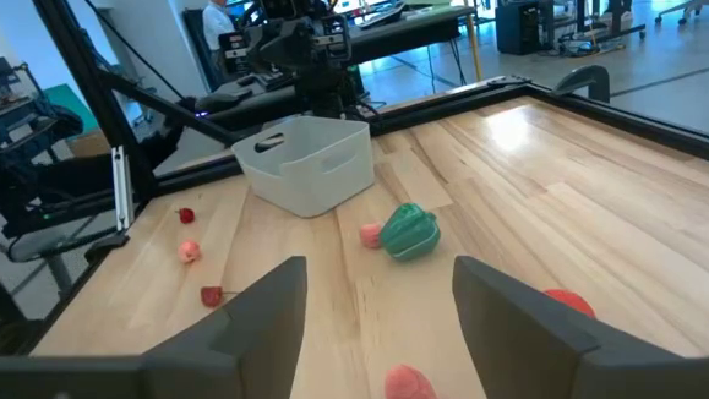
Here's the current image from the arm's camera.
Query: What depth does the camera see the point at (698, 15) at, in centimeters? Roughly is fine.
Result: 422 centimeters
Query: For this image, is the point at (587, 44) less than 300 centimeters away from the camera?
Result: no
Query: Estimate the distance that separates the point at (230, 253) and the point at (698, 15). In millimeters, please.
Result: 5680 millimeters
